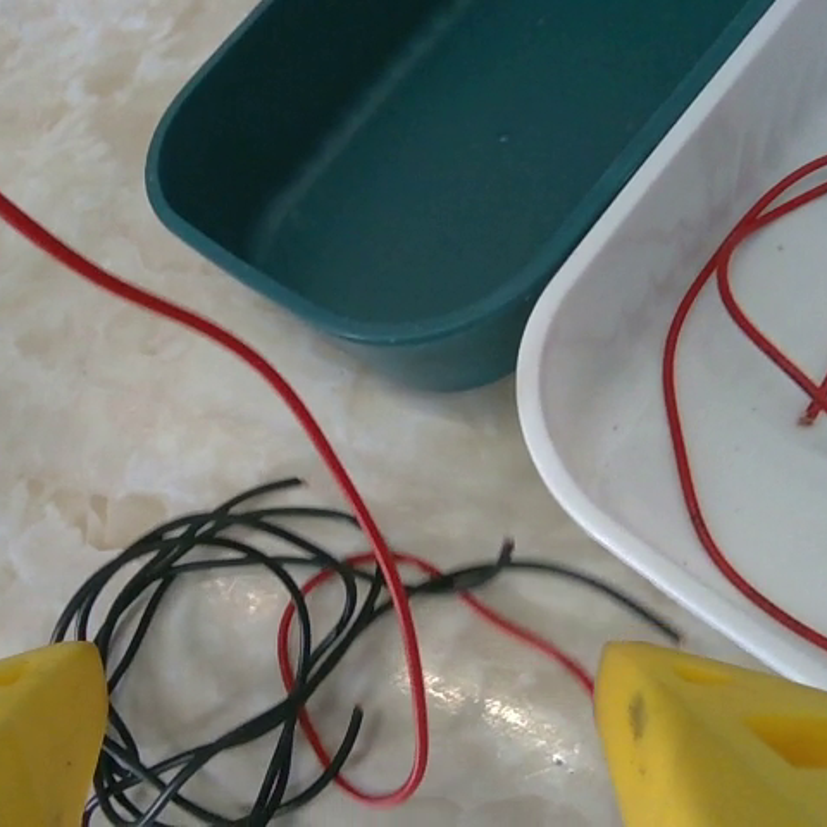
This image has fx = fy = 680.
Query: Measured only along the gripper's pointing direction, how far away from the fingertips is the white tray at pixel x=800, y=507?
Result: 3.6 inches.
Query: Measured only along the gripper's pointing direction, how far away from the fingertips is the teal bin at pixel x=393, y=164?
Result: 9.4 inches.
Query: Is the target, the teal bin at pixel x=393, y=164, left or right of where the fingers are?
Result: Right.
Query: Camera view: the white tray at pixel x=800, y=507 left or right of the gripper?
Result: Right.
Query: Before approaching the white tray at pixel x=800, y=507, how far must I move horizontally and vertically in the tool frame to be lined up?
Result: Right 5.0 inches; down 1.3 inches.
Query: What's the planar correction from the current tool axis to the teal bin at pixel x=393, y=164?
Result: Right 0.8 inches; up 1.8 inches.
